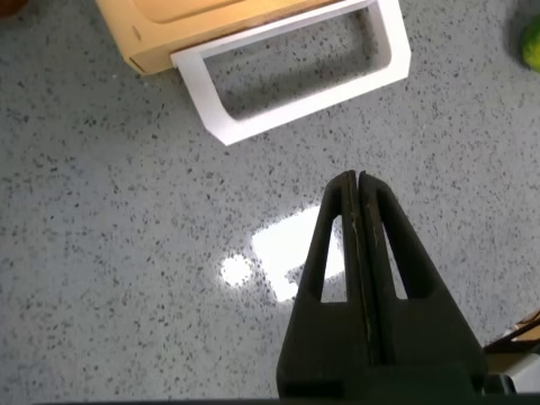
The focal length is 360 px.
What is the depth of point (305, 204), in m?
0.29
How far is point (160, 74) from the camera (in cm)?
23.7
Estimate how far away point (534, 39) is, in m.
0.30
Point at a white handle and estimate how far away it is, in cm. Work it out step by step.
Location: (232, 129)
Edges: (193, 101), (404, 31)
Apparent size = √((404 − 193)² + (101 − 31)²) = 222 px
Real size ≈ 14.4 cm
Depth = focal length × real size / apparent size = 360 × 14.4 / 222 = 23.4 cm
